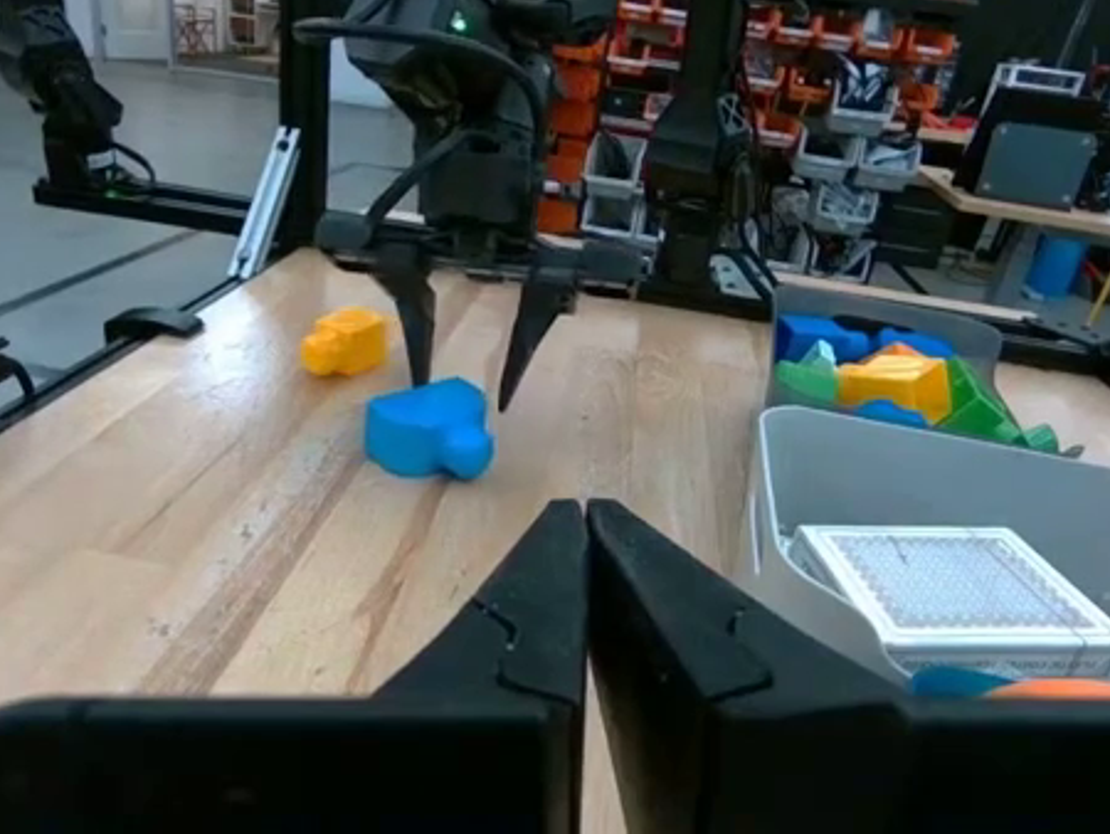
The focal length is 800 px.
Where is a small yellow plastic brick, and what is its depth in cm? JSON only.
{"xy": [346, 341], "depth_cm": 51.6}
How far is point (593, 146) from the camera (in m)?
2.605
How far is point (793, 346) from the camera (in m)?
0.495
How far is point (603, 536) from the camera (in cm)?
9.1
